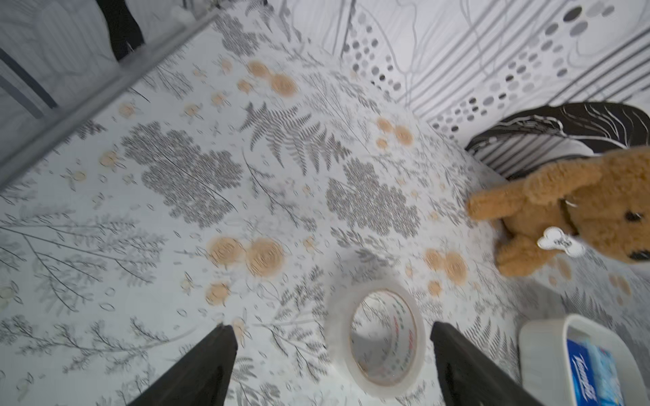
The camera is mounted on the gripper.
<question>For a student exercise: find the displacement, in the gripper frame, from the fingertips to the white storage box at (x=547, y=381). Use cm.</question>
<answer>27.5 cm right; 22.8 cm down; 10.0 cm forward</answer>
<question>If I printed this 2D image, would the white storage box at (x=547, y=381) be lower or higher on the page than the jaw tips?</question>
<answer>lower</answer>
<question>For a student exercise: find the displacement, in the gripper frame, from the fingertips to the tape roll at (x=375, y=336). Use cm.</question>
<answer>5.5 cm right; 16.2 cm down; 11.2 cm forward</answer>
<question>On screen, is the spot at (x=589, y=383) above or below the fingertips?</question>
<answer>below</answer>
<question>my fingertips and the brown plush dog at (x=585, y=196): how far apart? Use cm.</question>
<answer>36.7 cm</answer>
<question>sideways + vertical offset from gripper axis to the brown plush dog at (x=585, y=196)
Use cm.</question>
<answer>31.2 cm right; 3.0 cm down</answer>
